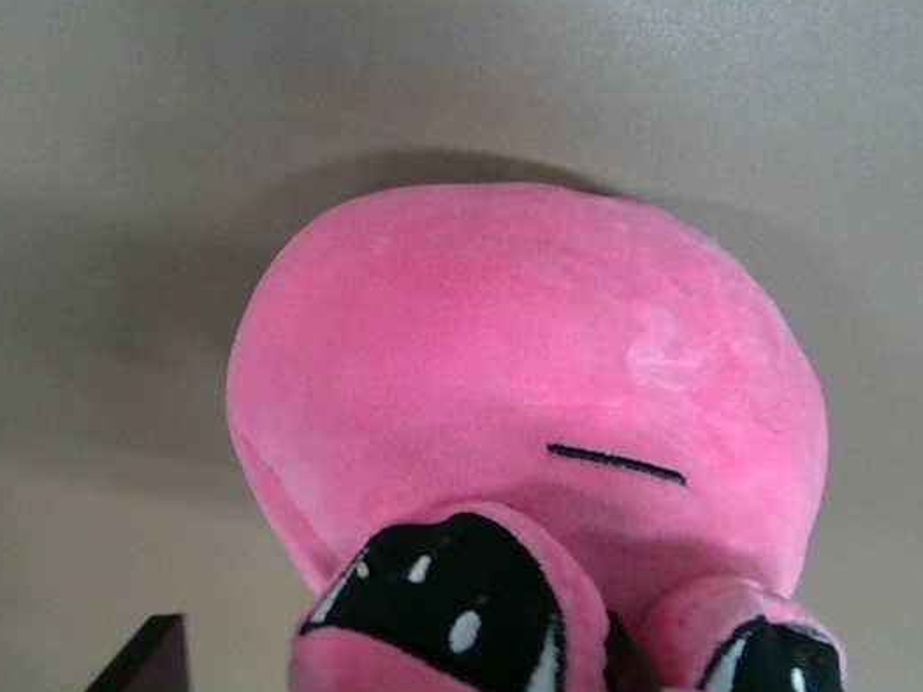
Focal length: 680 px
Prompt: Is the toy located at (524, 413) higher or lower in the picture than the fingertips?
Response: higher

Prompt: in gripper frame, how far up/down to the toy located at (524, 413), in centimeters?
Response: up: 4.9

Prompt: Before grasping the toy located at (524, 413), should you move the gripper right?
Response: yep

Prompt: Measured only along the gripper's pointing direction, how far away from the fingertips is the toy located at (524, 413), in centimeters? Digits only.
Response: 1.4

